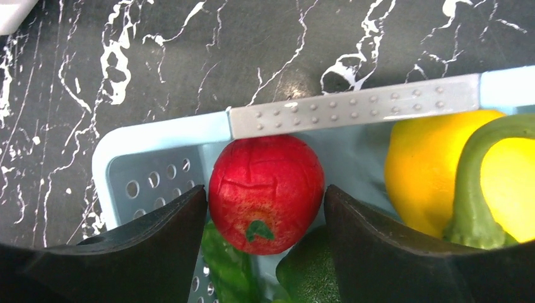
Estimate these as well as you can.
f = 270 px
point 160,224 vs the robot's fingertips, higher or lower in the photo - lower
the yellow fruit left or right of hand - right
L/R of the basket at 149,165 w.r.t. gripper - left
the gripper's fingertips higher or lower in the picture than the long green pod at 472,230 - higher
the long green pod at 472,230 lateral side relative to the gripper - right
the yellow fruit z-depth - 0.12 m
